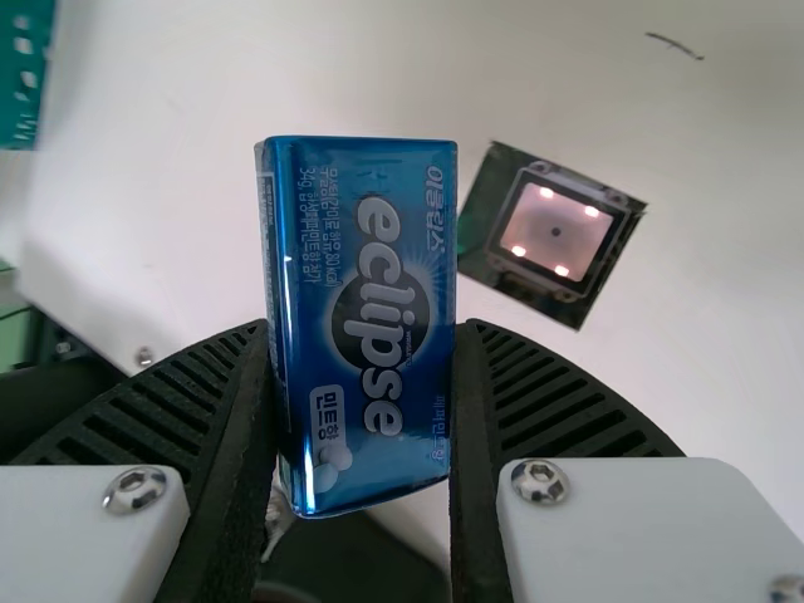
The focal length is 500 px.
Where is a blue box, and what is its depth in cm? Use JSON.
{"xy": [356, 210], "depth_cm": 9.1}
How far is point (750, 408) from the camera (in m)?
0.191
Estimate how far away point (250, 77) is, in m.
0.273
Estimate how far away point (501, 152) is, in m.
0.221
